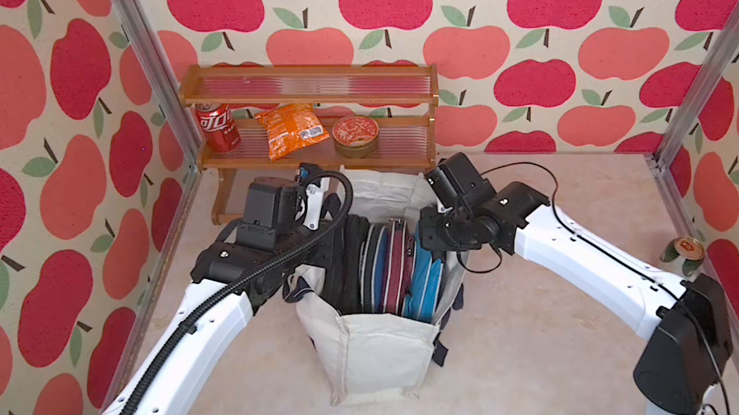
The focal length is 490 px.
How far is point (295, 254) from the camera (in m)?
0.546
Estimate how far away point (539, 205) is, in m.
0.591
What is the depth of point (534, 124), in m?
1.210
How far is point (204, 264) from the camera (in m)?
0.534
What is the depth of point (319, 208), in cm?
70.5
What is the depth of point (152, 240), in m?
1.067
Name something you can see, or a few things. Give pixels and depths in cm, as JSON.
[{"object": "round gold red tin", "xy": [353, 136], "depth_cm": 100.6}, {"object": "orange snack bag", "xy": [291, 128], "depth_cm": 100.6}, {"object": "red soda can", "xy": [217, 126], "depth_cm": 96.1}]
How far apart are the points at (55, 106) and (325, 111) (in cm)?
54.7
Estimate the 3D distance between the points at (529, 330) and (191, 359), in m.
0.656
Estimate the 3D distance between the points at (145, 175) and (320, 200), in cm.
54.3
